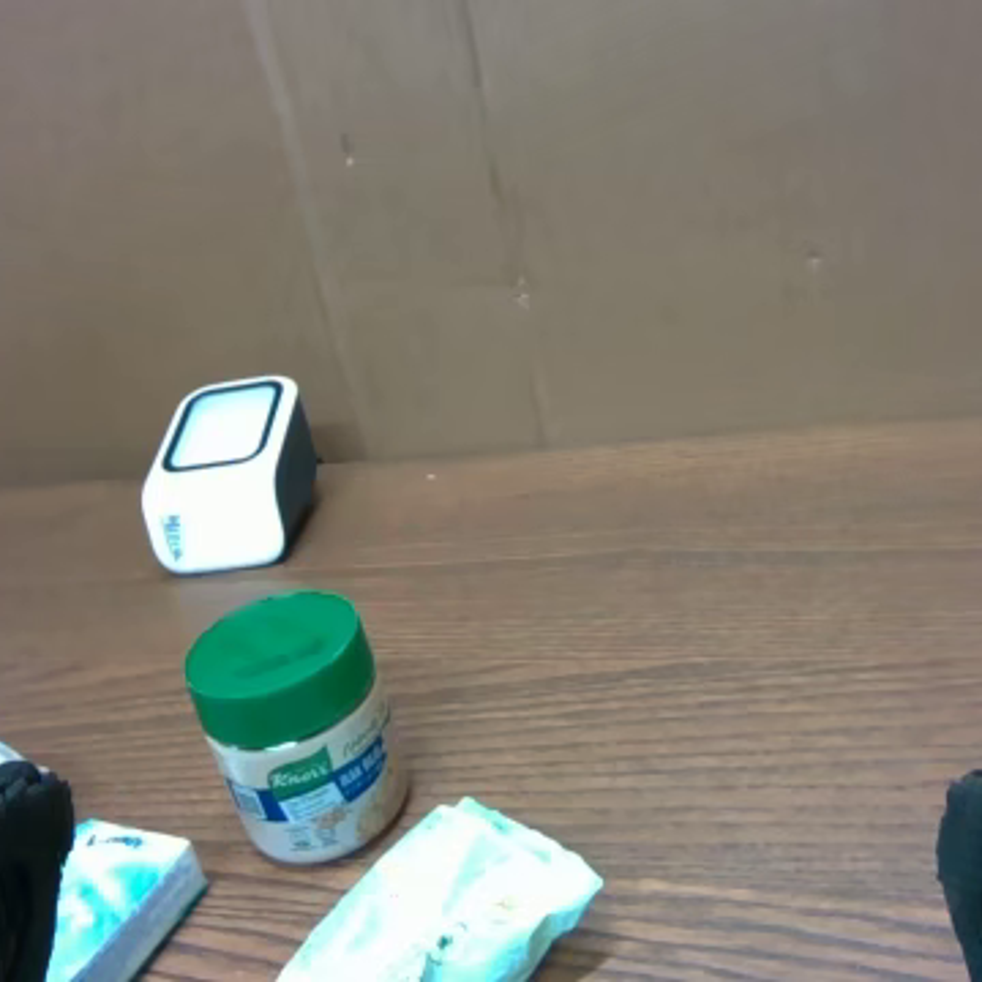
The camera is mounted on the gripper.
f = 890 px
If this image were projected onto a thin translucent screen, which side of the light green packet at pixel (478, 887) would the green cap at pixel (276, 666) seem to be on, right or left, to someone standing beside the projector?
Left.
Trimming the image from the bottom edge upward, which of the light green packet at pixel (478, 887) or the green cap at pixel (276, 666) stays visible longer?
The green cap.
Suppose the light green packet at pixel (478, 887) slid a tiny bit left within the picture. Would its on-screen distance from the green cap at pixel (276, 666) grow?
No.
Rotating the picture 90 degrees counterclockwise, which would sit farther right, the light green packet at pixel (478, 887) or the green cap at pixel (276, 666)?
The light green packet.
